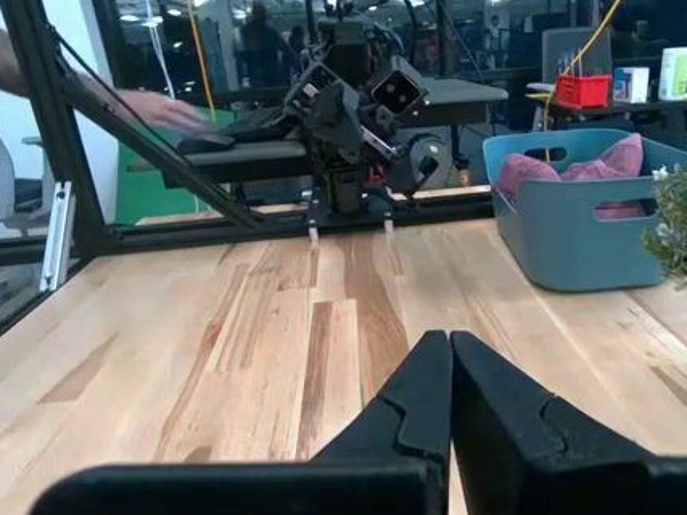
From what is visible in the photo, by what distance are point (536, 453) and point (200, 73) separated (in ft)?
12.216

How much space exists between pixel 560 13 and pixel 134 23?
2644mm

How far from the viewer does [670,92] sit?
2.021 metres

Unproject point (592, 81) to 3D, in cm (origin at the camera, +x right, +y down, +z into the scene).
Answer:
(101.0, -71.6, 201.0)

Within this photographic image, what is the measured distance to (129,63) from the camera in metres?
3.484

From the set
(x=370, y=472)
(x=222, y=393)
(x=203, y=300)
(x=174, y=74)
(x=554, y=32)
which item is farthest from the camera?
(x=174, y=74)

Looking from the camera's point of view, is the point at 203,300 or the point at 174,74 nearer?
the point at 203,300

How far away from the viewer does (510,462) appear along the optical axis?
6.3 cm

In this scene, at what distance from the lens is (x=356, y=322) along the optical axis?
50.9 cm

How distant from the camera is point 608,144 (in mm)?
655

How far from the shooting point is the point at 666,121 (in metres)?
2.049

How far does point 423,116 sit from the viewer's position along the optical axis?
1.064 m

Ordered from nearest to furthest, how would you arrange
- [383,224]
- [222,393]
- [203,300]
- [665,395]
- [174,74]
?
1. [665,395]
2. [222,393]
3. [203,300]
4. [383,224]
5. [174,74]

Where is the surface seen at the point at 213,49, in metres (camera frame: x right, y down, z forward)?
(-0.809, -1.312, 3.398)

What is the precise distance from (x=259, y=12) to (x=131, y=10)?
0.794 meters

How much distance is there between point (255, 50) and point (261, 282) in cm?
308.0

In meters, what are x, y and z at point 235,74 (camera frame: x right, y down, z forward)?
(-0.677, -1.167, 3.434)

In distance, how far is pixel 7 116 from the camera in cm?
252.4

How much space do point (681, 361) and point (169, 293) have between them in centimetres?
52.7

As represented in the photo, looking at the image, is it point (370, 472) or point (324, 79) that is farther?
point (324, 79)

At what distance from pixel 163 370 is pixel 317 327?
140 mm

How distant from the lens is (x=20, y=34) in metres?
0.655

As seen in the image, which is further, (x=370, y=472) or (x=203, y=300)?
(x=203, y=300)
